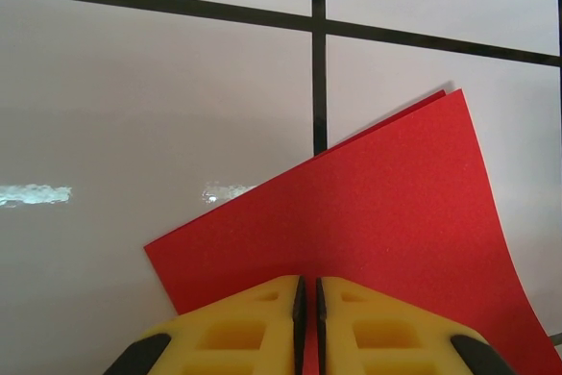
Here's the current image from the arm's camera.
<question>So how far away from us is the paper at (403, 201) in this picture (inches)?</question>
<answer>4.3</answer>
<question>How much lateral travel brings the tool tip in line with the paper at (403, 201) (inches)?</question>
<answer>right by 1.0</answer>
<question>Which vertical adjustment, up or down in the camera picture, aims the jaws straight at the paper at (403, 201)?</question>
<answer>up</answer>
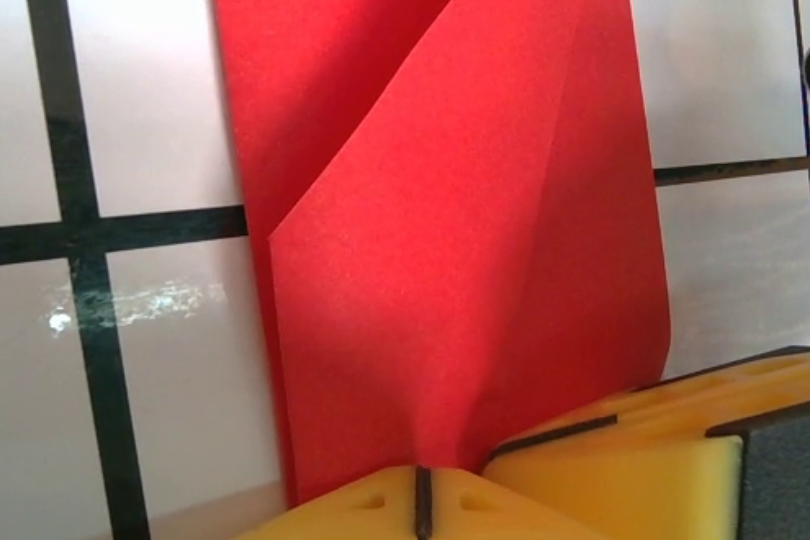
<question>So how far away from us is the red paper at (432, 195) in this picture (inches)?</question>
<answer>4.0</answer>
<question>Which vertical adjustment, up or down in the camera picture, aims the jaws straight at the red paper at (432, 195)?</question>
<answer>up</answer>
